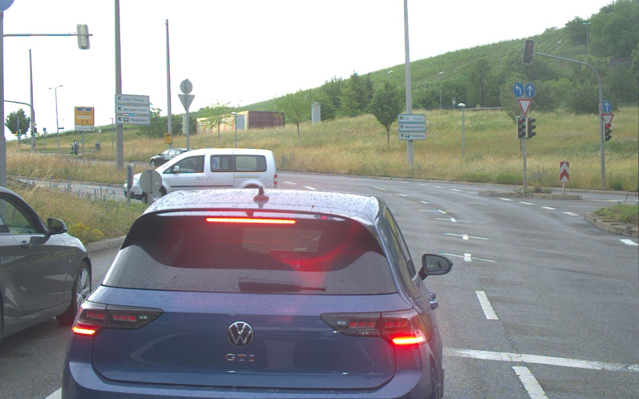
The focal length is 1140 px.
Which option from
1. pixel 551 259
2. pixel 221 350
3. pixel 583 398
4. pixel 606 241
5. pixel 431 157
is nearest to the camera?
pixel 221 350

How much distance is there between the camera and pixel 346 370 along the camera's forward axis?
185 inches

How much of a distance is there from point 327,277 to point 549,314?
29.6ft

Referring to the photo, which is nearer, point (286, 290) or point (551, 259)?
point (286, 290)

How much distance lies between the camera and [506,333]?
11.6 metres

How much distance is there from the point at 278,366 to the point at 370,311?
1.47 ft

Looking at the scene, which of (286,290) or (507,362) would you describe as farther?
(507,362)

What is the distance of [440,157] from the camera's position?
7770 cm

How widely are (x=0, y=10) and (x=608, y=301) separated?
10.2m

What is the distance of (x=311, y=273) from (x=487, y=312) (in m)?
9.00

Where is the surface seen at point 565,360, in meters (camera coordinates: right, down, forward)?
(2.19, 1.45, 10.07)

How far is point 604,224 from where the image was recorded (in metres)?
29.1

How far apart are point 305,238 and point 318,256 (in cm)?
10

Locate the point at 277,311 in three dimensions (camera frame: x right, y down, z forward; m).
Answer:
(-0.17, 0.48, 4.73)

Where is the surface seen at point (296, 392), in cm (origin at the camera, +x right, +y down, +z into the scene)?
(-9, 81, 471)

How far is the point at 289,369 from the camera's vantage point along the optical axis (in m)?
4.68

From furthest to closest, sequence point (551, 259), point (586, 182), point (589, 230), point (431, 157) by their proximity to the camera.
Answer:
point (431, 157) > point (586, 182) > point (589, 230) > point (551, 259)

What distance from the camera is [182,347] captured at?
472cm

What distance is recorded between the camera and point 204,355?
15.4 feet

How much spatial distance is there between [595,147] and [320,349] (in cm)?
7291

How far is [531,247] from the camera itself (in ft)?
75.4

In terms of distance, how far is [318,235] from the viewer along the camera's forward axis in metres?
5.02

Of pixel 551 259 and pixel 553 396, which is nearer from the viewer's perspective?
pixel 553 396
